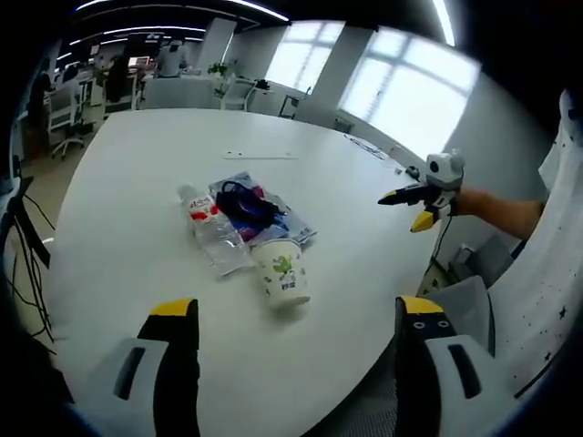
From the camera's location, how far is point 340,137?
137.9 centimetres

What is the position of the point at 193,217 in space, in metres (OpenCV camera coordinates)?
(-0.147, 0.001, 0.245)

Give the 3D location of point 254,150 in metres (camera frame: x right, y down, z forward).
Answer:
(-0.141, -0.218, 0.602)

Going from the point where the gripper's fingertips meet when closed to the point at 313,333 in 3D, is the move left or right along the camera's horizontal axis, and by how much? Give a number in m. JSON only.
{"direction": "right", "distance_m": 0.025}

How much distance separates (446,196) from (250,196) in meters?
0.392

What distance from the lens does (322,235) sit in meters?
0.398

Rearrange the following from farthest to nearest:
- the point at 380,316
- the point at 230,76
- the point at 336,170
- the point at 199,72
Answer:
the point at 199,72
the point at 230,76
the point at 336,170
the point at 380,316

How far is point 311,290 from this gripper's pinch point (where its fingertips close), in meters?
0.174

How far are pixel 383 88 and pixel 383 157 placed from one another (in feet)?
4.717

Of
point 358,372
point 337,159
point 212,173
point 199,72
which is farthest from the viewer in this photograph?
point 199,72

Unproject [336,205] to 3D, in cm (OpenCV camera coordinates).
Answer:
(10.8, -3.0, 52.0)

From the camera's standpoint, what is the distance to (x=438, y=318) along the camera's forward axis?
0.070 m

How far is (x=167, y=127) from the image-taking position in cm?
52.5

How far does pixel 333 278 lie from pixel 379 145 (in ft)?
8.414

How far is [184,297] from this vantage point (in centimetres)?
19.8

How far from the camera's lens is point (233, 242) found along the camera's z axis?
0.252 metres

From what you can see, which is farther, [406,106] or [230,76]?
[230,76]

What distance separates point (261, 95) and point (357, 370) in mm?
3661

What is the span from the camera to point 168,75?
4.972ft

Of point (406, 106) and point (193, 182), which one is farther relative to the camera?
point (406, 106)

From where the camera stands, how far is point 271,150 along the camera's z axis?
2.145 feet

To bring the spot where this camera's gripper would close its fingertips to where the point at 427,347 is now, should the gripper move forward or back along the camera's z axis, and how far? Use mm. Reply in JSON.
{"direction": "back", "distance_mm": 72}

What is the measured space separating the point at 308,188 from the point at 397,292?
1.156 ft

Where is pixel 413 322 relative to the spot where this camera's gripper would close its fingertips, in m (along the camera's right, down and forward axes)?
(0.061, 0.003, -0.052)

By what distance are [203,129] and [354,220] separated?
61.4cm

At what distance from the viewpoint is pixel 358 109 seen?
8.159ft

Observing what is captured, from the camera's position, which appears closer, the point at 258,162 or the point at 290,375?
the point at 290,375
